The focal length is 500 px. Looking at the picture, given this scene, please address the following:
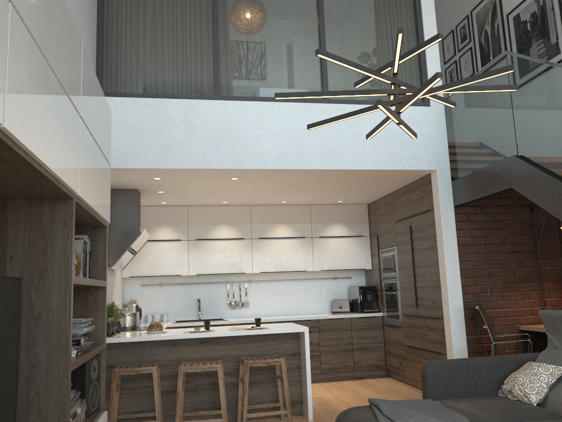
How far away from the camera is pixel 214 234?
6.84 metres

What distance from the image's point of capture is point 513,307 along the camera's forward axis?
17.1 feet

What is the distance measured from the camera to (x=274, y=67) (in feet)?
17.1

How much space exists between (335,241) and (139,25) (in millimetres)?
3817

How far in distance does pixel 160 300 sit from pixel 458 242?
3982mm

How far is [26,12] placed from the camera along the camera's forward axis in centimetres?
162

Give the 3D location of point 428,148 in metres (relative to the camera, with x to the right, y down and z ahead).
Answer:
(1.57, -0.67, 5.32)

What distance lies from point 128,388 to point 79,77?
3.20 m

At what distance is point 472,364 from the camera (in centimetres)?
365

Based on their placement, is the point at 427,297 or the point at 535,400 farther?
the point at 427,297

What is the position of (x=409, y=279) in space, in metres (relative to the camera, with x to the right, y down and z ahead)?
(1.54, 0.82, 5.97)

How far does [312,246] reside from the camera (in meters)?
7.06

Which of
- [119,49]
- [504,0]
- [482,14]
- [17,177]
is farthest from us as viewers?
[482,14]

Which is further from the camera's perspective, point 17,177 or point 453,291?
point 453,291

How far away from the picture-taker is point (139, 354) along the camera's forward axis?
468cm

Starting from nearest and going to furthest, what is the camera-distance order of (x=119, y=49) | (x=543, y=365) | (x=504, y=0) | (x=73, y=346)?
1. (x=73, y=346)
2. (x=543, y=365)
3. (x=119, y=49)
4. (x=504, y=0)

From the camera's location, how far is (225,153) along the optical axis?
491cm

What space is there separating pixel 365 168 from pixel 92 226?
2.87m

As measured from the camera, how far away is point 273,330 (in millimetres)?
4722

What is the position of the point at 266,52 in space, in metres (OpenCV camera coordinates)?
(-0.15, -1.65, 5.22)

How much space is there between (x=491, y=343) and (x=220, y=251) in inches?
139

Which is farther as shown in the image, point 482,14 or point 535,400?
point 482,14

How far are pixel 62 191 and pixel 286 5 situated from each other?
12.9 ft
